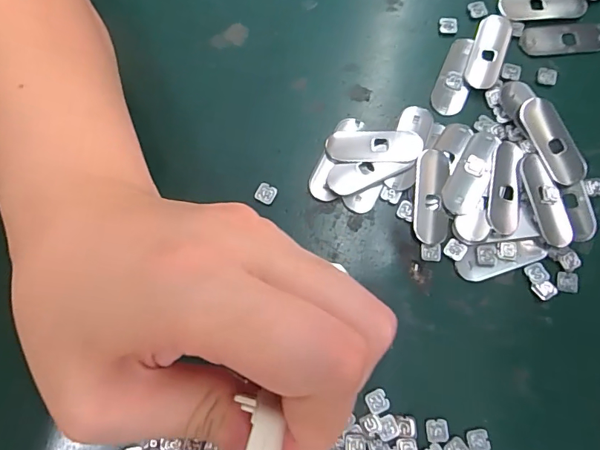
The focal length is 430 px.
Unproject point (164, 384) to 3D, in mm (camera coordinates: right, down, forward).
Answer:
(-36, 42, 114)

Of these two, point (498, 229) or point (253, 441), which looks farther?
point (498, 229)

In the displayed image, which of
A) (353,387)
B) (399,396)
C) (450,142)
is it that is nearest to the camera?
(353,387)

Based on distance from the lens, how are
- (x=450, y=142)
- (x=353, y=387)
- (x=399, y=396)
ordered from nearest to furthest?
(x=353, y=387) < (x=399, y=396) < (x=450, y=142)

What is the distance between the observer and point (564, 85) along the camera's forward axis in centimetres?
24.9

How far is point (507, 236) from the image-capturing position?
226mm

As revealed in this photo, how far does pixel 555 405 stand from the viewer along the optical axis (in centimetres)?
21.3

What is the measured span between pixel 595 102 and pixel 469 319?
0.146 meters

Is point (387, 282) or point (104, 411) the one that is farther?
point (387, 282)

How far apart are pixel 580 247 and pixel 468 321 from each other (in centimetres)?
7.3

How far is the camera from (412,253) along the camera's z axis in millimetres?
229

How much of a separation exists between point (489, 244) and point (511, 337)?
4.8 cm

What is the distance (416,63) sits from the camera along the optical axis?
0.254 metres

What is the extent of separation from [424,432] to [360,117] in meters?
0.167

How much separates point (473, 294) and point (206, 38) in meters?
0.208

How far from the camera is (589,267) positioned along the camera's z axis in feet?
0.741

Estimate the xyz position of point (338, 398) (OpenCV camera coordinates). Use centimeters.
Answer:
(0.8, 3.5, 8.8)

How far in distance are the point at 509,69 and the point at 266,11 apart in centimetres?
14.6

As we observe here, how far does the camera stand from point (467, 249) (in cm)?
22.6

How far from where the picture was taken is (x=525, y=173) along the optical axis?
9.12 inches

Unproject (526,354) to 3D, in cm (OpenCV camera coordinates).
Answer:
(11.4, 6.5, 21.8)

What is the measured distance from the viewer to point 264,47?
255 mm

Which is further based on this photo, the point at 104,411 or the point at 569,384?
the point at 569,384
